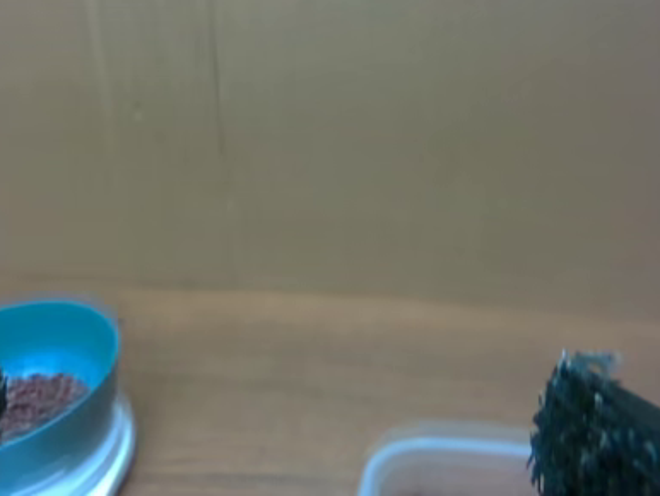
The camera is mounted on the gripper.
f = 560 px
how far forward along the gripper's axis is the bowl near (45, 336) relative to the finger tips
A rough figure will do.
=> 12 inches
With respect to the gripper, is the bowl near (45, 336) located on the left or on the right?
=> left
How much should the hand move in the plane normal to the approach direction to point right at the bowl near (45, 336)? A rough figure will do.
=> left: 8 inches, then down: 10 inches
